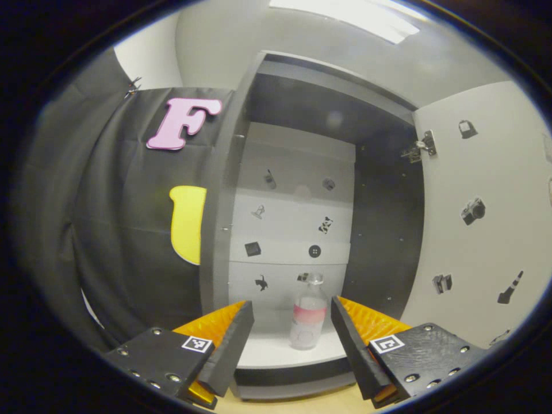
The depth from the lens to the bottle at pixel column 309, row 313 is 11.0 inches.
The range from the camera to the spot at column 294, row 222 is 21.0 inches.
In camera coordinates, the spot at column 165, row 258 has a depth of 23.3 inches.
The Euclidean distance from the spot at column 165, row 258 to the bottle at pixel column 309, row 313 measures 22.8 inches.
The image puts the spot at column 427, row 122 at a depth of 10.2 inches.
